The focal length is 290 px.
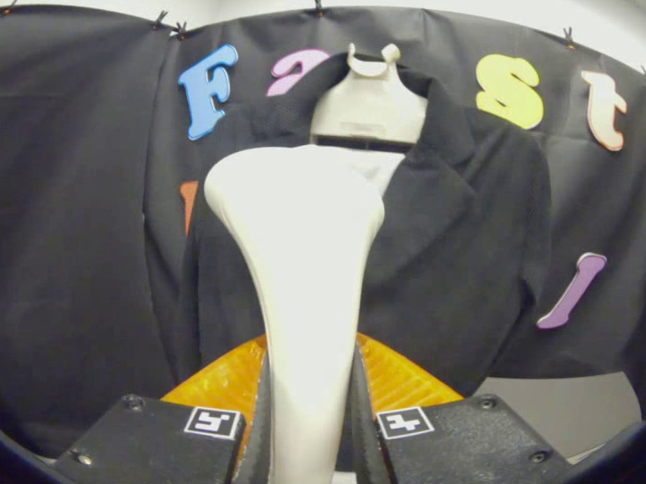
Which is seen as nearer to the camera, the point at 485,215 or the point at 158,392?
the point at 485,215

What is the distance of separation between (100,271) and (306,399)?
94.8 cm

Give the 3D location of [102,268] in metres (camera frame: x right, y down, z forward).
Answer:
(-0.704, 0.118, 0.740)

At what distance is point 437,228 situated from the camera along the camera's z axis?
0.241 meters

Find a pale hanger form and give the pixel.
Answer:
[370, 105]

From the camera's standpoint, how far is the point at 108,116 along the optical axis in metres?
0.615

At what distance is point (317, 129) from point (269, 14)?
2.628 ft

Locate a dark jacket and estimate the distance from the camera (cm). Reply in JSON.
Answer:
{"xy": [453, 251], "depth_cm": 24.2}

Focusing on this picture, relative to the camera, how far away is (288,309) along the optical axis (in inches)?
4.58

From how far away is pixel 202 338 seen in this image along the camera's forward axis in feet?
1.066

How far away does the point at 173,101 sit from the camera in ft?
2.588

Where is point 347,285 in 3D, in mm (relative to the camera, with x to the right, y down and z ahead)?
(11, 22, 126)

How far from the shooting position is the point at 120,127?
67.2 cm

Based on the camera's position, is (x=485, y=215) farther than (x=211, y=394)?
Yes

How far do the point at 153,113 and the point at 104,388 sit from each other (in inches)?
47.72

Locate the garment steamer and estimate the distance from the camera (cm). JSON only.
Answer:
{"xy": [298, 251], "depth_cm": 12.4}

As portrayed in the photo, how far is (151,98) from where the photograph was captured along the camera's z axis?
2.423 ft

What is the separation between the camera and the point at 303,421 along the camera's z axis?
93mm

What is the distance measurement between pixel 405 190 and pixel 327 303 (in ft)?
0.529

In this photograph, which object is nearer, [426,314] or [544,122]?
[426,314]
